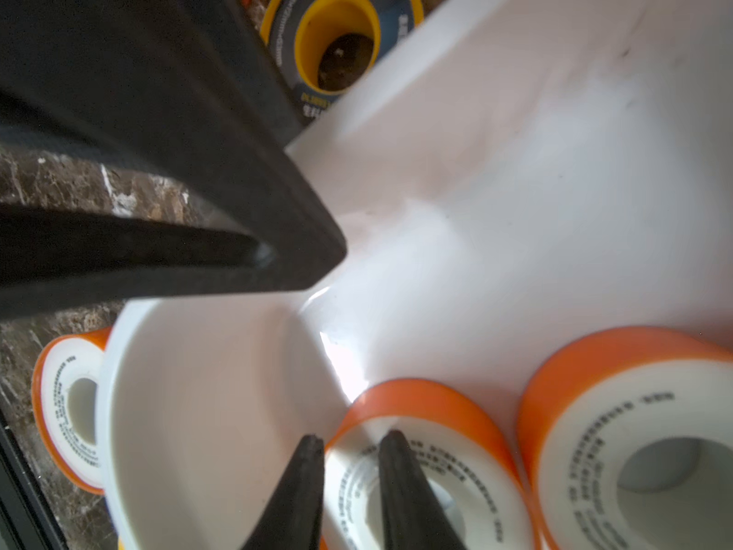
Depth-wise, the point at [550, 481] or the point at [491, 371]: which comes first? -> point at [550, 481]
How far is the point at [300, 400] from the point at [590, 318]? Give it in inches. -> 4.3
Please tell me the depth of the point at [590, 318] as seen from the camera. Give it in inches. -> 4.0
Which is farther out, the point at [300, 400] or the point at [693, 169]? -> point at [300, 400]
How far are the point at [456, 245] and the point at [693, 169] from each other? Give it in inches. -> 2.6
Say the depth of the point at [456, 245]. Give it in inches. -> 4.3
What is the Euclidean distance between the point at [550, 481] and the point at [491, 371]? Give it in inches. -> 1.3
